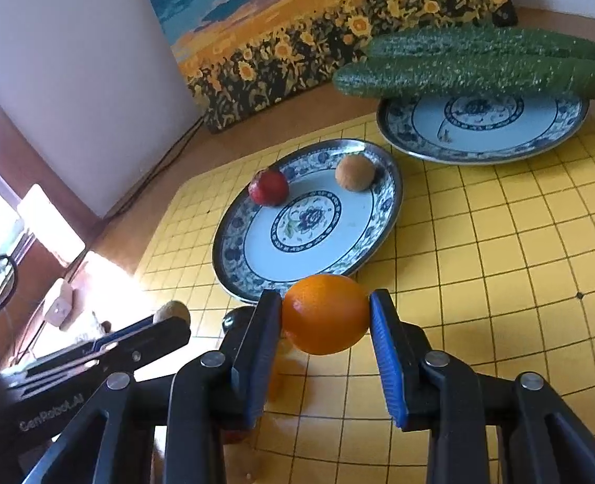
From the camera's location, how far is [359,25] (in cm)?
34.1

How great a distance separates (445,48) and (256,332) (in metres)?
0.259

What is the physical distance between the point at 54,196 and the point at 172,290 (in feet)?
1.340

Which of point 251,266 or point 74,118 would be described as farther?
point 74,118

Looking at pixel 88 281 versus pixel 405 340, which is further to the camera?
pixel 88 281

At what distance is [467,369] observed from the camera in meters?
0.068

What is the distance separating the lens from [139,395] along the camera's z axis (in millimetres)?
69

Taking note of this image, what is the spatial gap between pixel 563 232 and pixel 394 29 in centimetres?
34.1

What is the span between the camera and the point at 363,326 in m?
0.112

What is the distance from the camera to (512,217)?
0.150 m

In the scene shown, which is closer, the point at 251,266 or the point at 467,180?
the point at 467,180

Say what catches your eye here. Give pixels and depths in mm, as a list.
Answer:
- yellow board (535, 262): 128 mm
- orange (325, 321): 109 mm
- fruit plate (243, 262): 233 mm

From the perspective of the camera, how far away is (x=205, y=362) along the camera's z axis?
7.7 cm

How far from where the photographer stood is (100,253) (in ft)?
1.458

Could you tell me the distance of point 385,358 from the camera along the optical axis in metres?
0.086

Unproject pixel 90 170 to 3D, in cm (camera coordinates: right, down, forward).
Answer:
(-39.5, -12.4, 50.4)

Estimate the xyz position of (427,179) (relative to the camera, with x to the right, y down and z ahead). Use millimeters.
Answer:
(87, -41, 199)

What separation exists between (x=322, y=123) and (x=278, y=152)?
2.23 inches
